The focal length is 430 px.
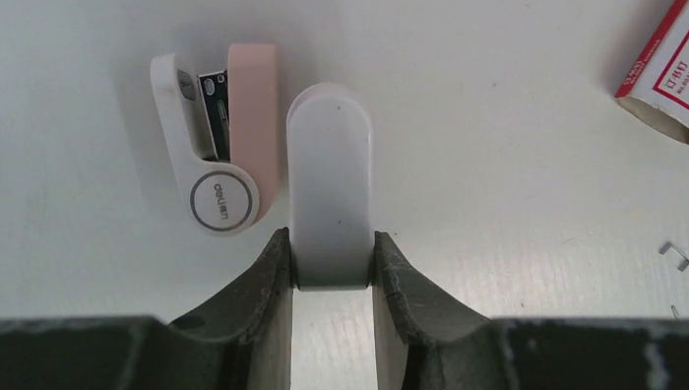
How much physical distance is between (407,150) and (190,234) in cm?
9.5

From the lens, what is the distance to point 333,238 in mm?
119

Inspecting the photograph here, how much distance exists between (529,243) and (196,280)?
14.1 centimetres

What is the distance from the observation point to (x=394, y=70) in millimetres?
166

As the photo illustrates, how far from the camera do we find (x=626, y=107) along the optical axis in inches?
6.79

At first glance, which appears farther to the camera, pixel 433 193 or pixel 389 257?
pixel 433 193

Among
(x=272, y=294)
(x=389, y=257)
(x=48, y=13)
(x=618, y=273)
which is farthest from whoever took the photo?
(x=618, y=273)

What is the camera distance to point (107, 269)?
0.566 ft

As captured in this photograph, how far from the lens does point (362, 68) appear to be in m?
0.17

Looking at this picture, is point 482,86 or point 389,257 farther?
point 482,86

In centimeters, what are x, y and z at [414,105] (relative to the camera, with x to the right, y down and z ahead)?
(2.8, -3.5, 16.9)

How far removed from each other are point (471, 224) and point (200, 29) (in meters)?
0.13

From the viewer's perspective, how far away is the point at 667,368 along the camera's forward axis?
0.03m

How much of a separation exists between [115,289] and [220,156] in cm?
7.8

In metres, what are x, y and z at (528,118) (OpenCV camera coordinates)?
(0.075, -0.031, 0.172)

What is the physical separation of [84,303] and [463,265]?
159 mm

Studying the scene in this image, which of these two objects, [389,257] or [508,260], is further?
[508,260]

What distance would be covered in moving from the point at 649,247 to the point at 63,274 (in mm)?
248

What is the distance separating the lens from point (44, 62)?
0.520 feet

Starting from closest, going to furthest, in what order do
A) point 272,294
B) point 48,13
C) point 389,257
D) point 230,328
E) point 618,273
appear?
point 230,328 → point 272,294 → point 389,257 → point 48,13 → point 618,273

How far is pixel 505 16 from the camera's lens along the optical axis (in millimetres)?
165

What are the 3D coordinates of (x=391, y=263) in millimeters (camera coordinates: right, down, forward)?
(12, 18, 109)

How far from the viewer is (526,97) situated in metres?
0.17
